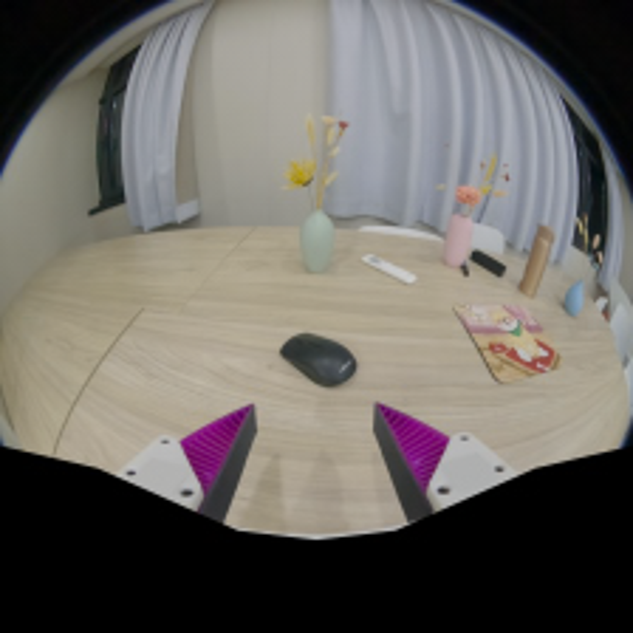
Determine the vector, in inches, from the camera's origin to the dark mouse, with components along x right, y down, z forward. (0.3, 2.2, 12.0)
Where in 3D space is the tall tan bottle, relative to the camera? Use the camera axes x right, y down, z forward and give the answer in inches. (23.4, -3.2, 19.7)
